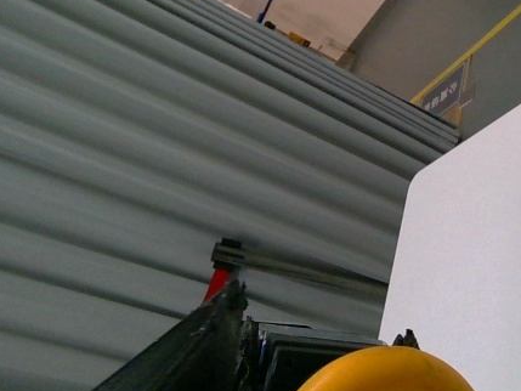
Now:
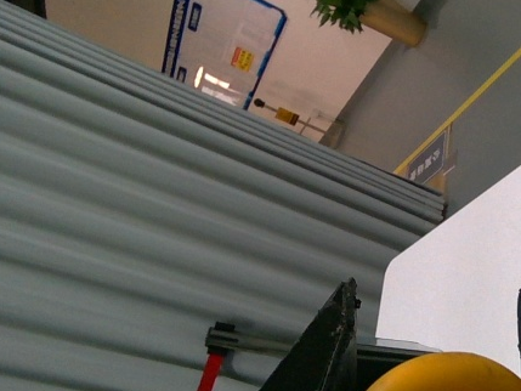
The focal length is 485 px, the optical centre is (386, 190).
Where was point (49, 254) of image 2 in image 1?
[52, 156]
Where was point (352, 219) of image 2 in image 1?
[364, 145]
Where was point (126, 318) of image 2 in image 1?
[132, 227]
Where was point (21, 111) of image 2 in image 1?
[20, 2]
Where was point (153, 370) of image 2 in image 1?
[158, 280]
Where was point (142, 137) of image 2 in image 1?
[149, 42]
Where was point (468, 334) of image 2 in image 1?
[505, 243]
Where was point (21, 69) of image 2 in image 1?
out of view
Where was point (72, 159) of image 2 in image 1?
[75, 60]
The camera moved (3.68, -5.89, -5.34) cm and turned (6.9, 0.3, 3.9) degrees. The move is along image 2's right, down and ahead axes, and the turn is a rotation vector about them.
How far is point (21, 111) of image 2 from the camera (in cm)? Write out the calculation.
In image 1: (20, 2)
Lens distortion: small
With the camera's turn undone = (20, 2) rotated by (-6.9, -0.3, -3.9) degrees = (19, 90)
Parallax in y = 90 − 111 = -21 px
Pixels from centre = 90 − 190 = -100 px
Depth = (focal length × move down − pixels from centre × move ahead) ÷ parallax = (485 × (-5.89) − (-100) × (-5.34)) ÷ (-21) = (-2856.65 − 534) ÷ (-21) = -3390.65 ÷ (-21) = 161.5 cm
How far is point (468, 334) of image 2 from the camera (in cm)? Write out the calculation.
In image 1: (505, 243)
Lens distortion: small
With the camera's turn undone = (505, 243) rotated by (-6.9, -0.3, -3.9) degrees = (510, 295)
Parallax in x = 510 − 468 = 42 px
Pixels from centre = 510 − 386 = 124 px
Depth = (focal length × move right − pixels from centre × move ahead) ÷ parallax = (485 × 3.68 − 124 × (-5.34)) ÷ 42 = (1784.8 − (-662.16)) ÷ 42 = 2446.96 ÷ 42 = 58.3 cm
